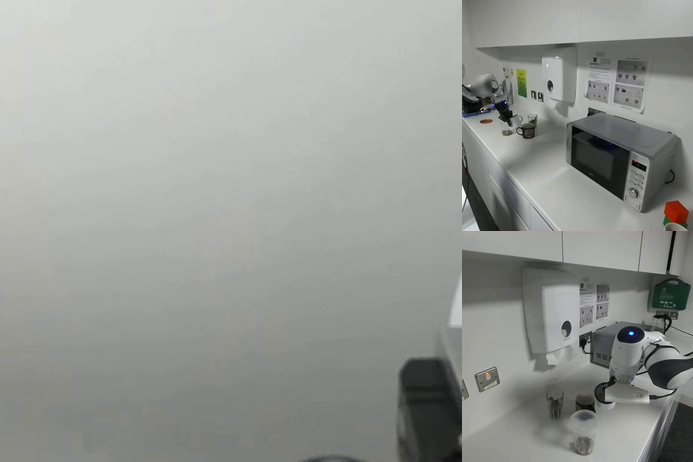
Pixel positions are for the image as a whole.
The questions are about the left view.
- Estimate how far from the lens point (459, 396) is.
1) 29cm
2) 7cm
3) 14cm
4) 4cm
- 3) 14cm
- How distant is point (312, 32) from point (459, 396)?
1) 9cm
2) 16cm
- 2) 16cm
- From the camera, how far is point (287, 366)?
1) 36cm
2) 188cm
3) 62cm
4) 108cm
- 1) 36cm
- In this picture, how far from the camera is point (90, 64)?
1) 49cm
2) 17cm
3) 29cm
4) 83cm
- 3) 29cm
- Which one is more in the foreground, point (312, 32) or point (98, 420)?
1) point (312, 32)
2) point (98, 420)
- 1) point (312, 32)
- So how far away from us is point (18, 195) in this picture?
1) 32cm
2) 46cm
- 1) 32cm
